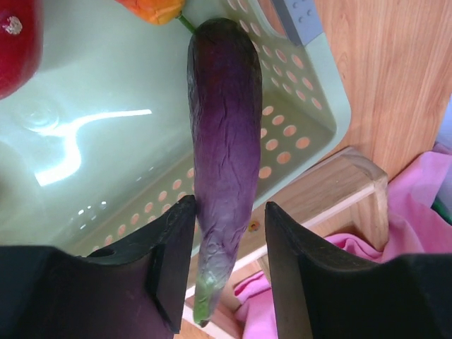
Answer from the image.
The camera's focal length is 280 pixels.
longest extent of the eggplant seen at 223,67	5.3 in
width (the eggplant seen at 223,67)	1.2 in
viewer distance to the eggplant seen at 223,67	5.1 in
